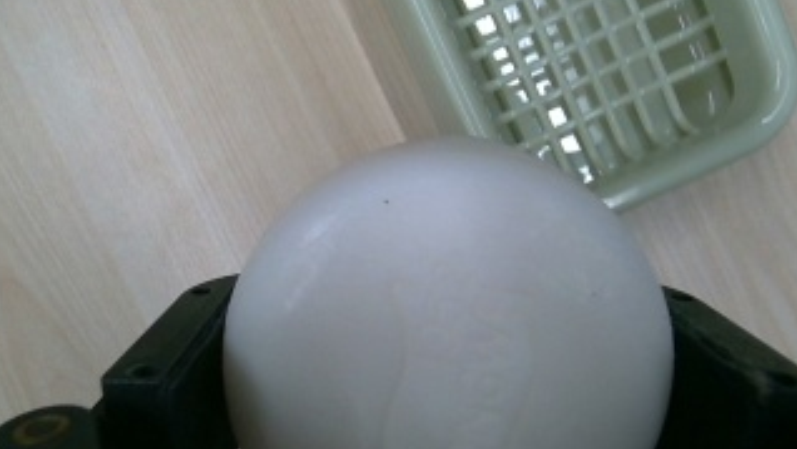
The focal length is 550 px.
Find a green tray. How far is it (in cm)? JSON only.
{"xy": [620, 68], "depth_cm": 15.8}
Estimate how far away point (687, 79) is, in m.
0.156
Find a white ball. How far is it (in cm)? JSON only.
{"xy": [449, 349], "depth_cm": 6.7}
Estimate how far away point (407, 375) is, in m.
0.068
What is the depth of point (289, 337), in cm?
7.0
